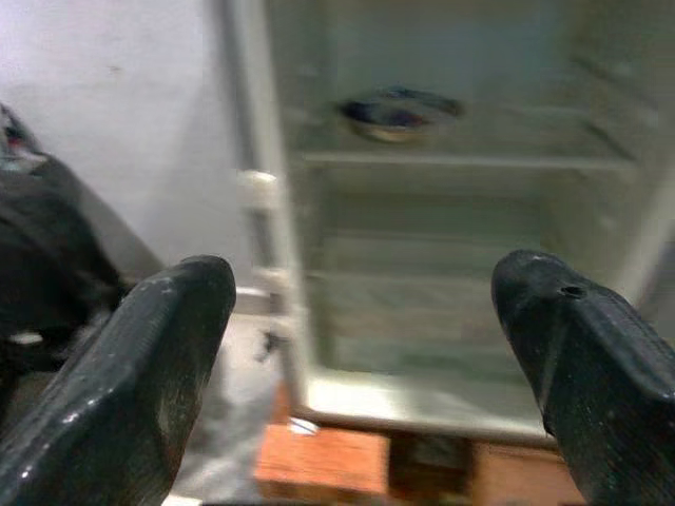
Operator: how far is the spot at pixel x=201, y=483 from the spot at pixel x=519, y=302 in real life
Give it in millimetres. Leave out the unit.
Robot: 941
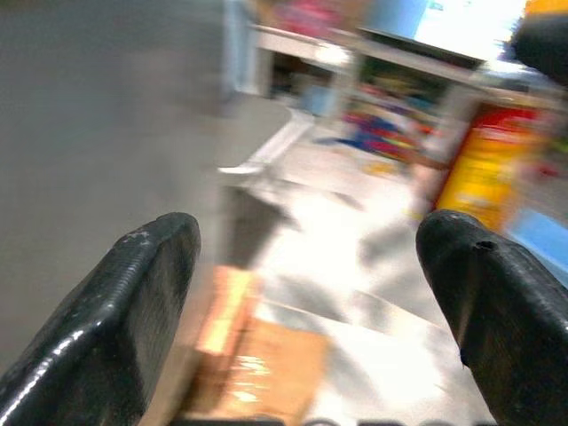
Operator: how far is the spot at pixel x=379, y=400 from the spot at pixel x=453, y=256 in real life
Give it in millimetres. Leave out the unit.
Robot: 880
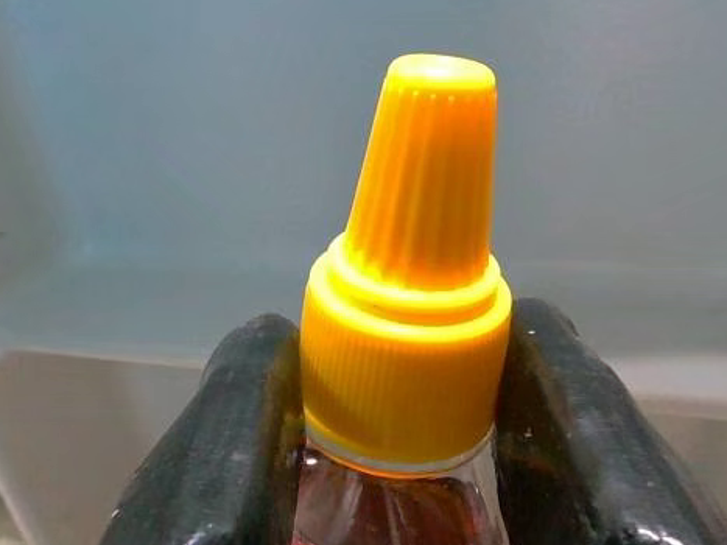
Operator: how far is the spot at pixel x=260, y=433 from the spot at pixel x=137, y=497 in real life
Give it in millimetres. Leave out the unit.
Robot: 14
